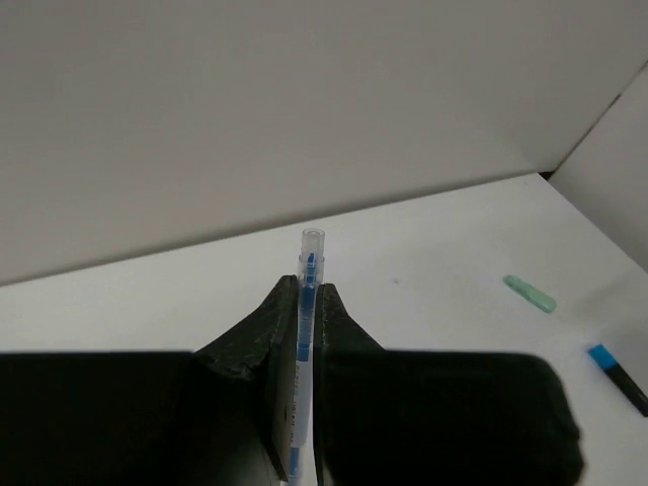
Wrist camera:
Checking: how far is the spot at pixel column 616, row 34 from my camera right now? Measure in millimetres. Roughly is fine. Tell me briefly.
626 mm.
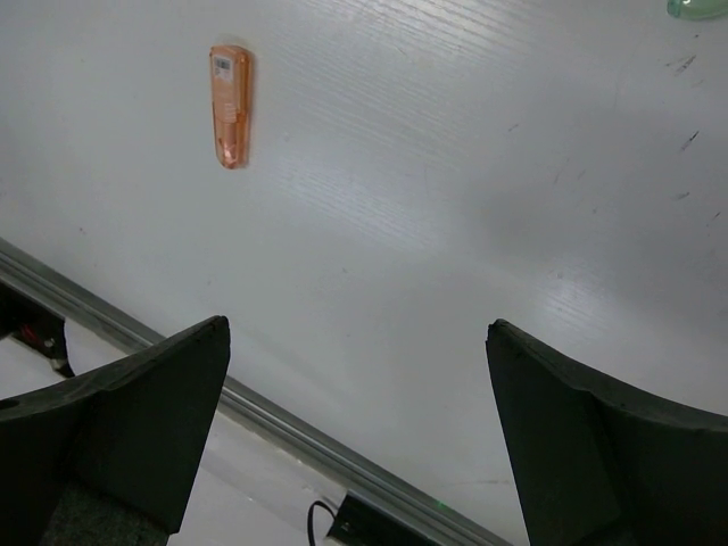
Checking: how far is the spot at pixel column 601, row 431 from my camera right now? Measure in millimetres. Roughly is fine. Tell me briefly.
74 mm.
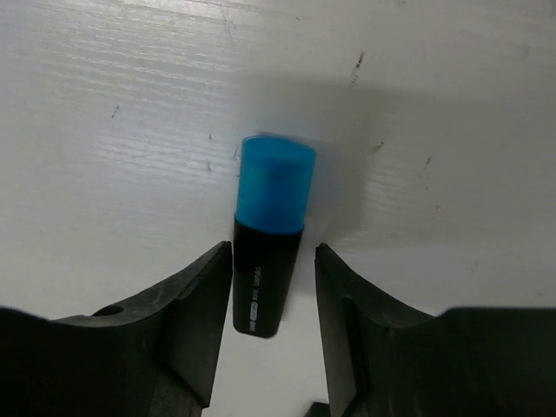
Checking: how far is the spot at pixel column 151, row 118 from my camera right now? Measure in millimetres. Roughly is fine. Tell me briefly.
123 mm.
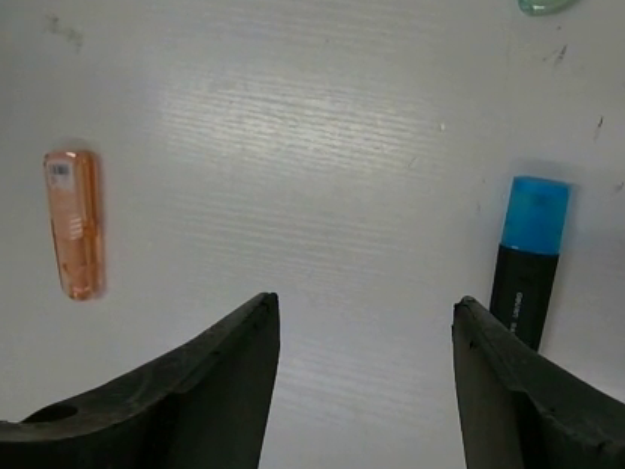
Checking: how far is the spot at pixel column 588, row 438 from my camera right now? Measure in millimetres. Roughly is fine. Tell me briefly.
59 mm.
